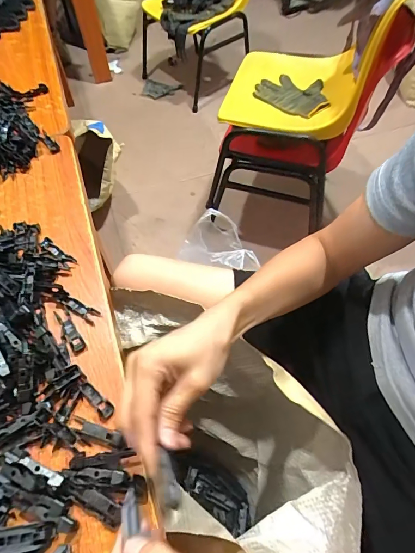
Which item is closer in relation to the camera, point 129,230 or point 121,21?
point 129,230

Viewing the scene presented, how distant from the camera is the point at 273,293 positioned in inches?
13.99

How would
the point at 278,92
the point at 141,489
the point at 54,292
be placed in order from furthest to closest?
the point at 278,92, the point at 54,292, the point at 141,489

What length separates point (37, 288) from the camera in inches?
14.99

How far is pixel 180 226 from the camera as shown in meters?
1.268

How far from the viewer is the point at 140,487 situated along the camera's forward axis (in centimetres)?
29.2

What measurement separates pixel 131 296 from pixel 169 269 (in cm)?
6.8

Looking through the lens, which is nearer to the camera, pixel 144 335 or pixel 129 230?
pixel 144 335

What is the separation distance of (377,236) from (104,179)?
0.927 metres

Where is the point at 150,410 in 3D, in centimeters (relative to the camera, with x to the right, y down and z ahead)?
(-4.0, 9.4, 24.9)

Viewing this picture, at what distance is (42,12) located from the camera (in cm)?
76.3

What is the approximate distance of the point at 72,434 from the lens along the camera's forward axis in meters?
0.316

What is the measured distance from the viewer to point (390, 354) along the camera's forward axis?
0.370 metres

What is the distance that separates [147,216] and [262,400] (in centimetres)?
93.5

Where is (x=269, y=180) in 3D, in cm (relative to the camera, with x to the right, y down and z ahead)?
(17.7, -27.3, 101.3)

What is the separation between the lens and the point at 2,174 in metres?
0.493

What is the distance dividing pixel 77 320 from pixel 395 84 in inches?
38.49

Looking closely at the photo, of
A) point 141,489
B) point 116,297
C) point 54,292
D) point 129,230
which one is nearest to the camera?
point 141,489

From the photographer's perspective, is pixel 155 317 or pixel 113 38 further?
pixel 113 38

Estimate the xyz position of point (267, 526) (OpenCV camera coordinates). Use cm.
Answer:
(6.3, 26.3, 37.3)

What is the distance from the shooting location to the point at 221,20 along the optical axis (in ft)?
5.138

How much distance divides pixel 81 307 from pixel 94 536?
20.7cm

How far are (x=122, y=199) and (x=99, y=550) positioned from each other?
45.38 inches
